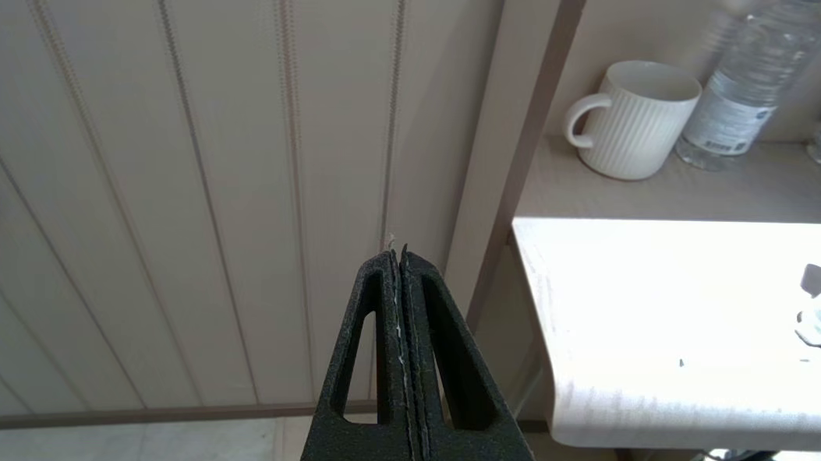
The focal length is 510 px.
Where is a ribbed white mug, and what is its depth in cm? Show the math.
Location: (644, 102)
Endpoints: (596, 171), (657, 63)
Span in pixels = sqrt((657 - 596)**2 + (171 - 63)**2) = 124 px
Actual span ~ 13.0 cm
Distance from the camera = focal length * actual span / span in pixels = 510 * 13.0 / 124 = 53.5 cm
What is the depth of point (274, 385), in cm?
111.8
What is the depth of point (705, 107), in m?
0.545
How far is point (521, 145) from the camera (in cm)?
44.5
